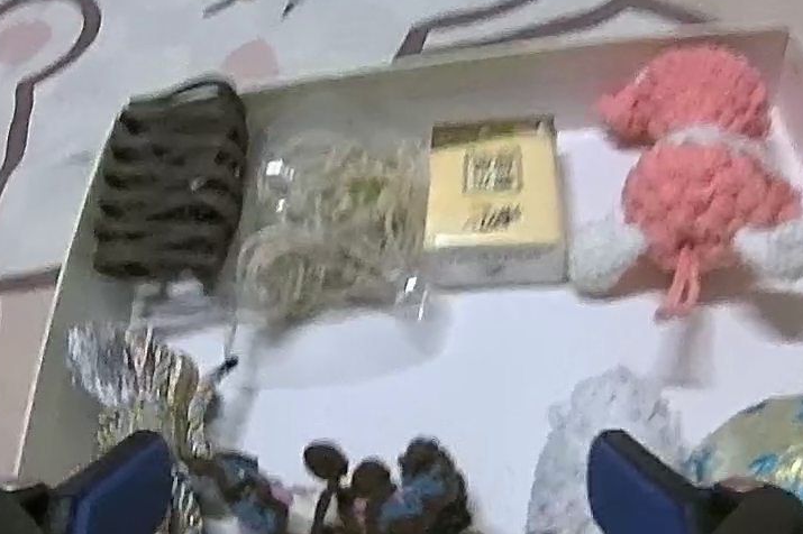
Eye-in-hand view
the yellow card box @ (495, 180) width, estimated	2.0in
the pink crochet toy distance from viewpoint	11.3in
distance between the pink crochet toy @ (708, 200) and the shallow white box @ (471, 377)	4.3in
distance camera to the shallow white box @ (471, 377)	12.1in
the yellow card box @ (495, 180) observed depth	13.1in
